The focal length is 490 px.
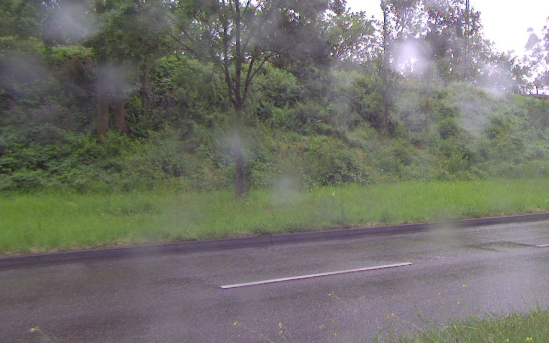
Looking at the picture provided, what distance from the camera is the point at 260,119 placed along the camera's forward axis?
21.0 metres

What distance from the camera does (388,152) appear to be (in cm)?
1980

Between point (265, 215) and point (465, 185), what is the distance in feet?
29.6

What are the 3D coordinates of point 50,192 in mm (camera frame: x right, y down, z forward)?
(-5774, 505, 13717)

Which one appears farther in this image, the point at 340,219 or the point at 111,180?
the point at 111,180

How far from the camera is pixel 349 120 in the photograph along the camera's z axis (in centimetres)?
2339

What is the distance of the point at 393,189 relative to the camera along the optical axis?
14924mm

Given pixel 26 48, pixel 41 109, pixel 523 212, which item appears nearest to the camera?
pixel 523 212

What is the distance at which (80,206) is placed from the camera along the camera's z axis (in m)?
11.9

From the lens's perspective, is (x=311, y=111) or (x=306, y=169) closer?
(x=306, y=169)

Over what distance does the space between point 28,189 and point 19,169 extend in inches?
25.0

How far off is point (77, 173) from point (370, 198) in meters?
8.63

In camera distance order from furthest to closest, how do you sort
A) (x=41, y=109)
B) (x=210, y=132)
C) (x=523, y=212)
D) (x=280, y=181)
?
1. (x=210, y=132)
2. (x=41, y=109)
3. (x=280, y=181)
4. (x=523, y=212)

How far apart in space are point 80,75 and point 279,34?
1227 cm

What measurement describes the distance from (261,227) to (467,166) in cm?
1444

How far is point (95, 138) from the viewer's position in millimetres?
18203

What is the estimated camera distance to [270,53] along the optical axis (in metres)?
13.1

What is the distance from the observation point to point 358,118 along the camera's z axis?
931 inches

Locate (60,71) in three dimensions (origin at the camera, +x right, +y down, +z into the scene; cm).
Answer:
(-826, -380, 2028)

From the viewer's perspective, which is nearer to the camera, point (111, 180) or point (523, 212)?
point (523, 212)

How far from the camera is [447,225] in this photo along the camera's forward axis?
1155cm

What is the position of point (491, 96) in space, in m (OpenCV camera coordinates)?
(15.17, -5.04, 32.08)

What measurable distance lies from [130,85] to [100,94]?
63.0 inches
